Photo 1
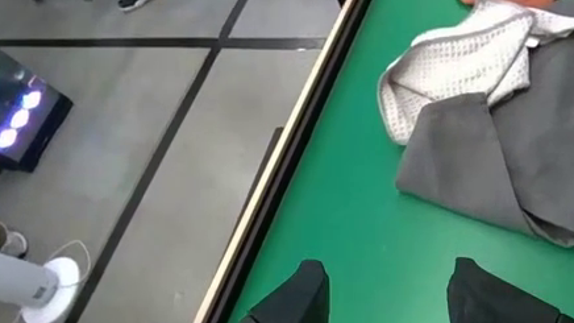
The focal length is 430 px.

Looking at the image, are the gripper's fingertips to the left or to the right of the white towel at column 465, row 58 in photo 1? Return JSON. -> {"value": "left"}
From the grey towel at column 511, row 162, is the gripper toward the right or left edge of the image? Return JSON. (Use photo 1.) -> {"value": "left"}
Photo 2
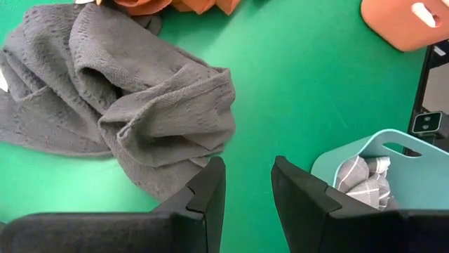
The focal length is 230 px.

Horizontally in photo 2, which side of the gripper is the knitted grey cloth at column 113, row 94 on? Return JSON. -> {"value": "left"}
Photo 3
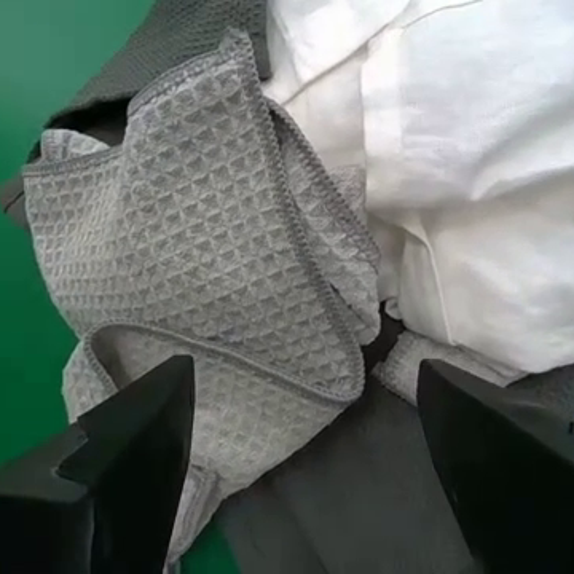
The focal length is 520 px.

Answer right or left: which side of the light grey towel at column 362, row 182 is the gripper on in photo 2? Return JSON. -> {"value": "left"}
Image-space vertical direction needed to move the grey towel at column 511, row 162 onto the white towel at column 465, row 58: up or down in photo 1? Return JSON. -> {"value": "up"}
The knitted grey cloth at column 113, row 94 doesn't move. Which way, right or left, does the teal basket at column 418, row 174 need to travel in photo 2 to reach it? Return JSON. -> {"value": "left"}
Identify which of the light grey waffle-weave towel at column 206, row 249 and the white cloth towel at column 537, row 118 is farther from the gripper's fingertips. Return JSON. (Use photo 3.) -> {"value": "white cloth towel"}
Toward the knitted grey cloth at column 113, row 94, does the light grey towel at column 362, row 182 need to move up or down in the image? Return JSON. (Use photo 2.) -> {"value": "up"}
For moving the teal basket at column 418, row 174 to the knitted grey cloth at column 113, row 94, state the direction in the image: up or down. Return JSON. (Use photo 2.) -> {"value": "up"}
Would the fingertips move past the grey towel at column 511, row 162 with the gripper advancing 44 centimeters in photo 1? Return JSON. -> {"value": true}
